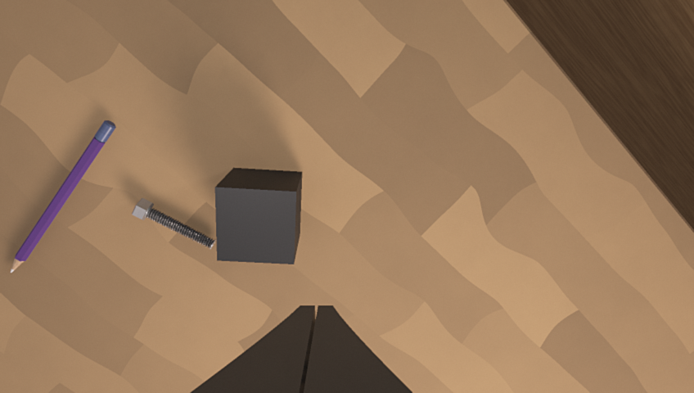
> How far does the pencil at column 64, row 192 lie from the point of view of this shot?
A: 27 cm B: 13 cm
A
> What distance is point column 465, row 86 from the camera at?
A: 15 cm B: 27 cm
B
> Depth-wise, which is further back, the bolt at column 164, row 219 or the cube at column 259, row 215?
A: the bolt B: the cube
A
> Which is at less depth: point column 498, row 171 or point column 294, row 187?
A: point column 294, row 187 B: point column 498, row 171
A
> Does point column 264, row 136 appear closer to the camera than point column 417, row 346 in this picture?
A: Yes B: No
A
